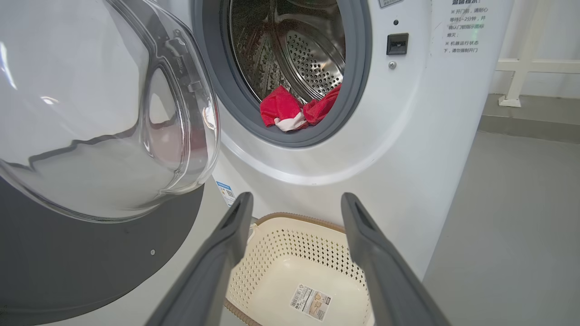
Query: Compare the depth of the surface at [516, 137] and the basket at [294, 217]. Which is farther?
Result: the surface at [516, 137]
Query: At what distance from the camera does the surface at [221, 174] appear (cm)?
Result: 65.2 cm
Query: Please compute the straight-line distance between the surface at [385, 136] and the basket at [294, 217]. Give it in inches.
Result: 11.4 in
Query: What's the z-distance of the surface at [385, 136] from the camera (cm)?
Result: 32.0 cm
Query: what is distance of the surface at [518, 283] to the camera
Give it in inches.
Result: 17.0 in
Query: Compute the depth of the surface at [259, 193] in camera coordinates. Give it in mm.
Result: 597 mm
